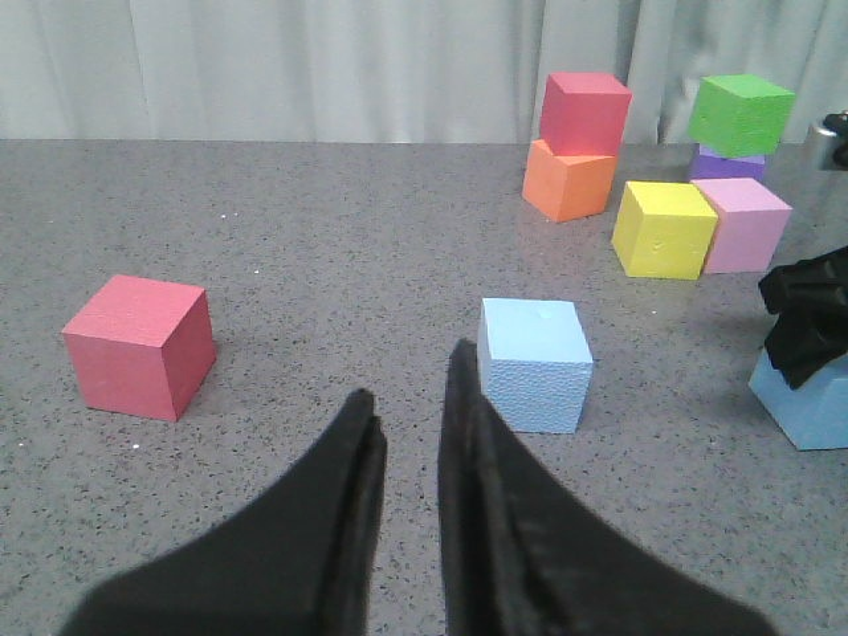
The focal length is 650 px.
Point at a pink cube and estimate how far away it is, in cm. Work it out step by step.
Pixel: (139, 343)
Opposite edges: (64, 335), (215, 358)
Apparent size = √((215 − 64)² + (358 − 335)²) = 153 px
Actual size ≈ 9.4 cm
Distance = focal length × actual size ÷ apparent size = 650 × 9.4 ÷ 153 = 39.9 cm
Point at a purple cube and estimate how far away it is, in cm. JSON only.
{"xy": [708, 164], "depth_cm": 63.4}
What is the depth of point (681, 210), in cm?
53.1
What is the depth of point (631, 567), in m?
0.066
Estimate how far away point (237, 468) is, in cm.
37.4
